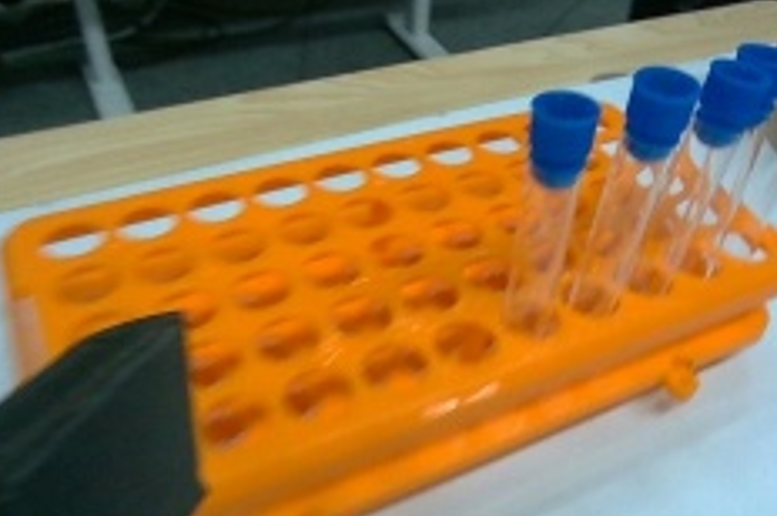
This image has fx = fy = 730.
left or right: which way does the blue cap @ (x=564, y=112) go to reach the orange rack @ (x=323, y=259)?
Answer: Left
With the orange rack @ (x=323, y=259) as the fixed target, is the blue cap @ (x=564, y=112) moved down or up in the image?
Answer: Down
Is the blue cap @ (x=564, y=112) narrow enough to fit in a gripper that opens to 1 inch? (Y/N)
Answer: Y
